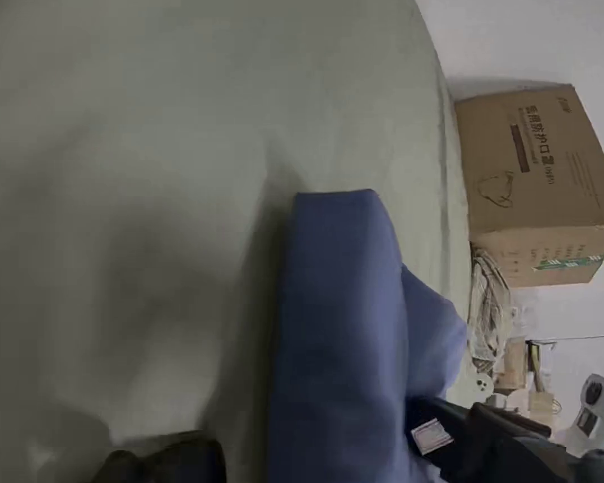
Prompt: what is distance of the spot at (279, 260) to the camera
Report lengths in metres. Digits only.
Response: 0.128

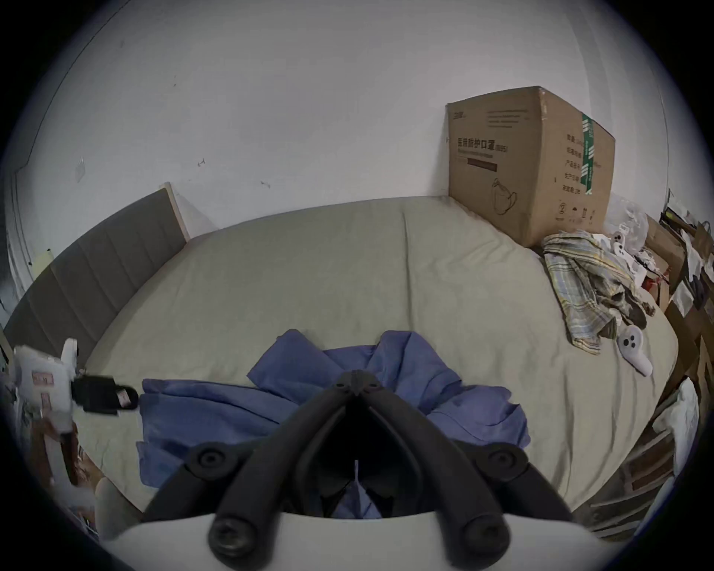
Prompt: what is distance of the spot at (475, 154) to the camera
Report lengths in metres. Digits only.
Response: 0.654

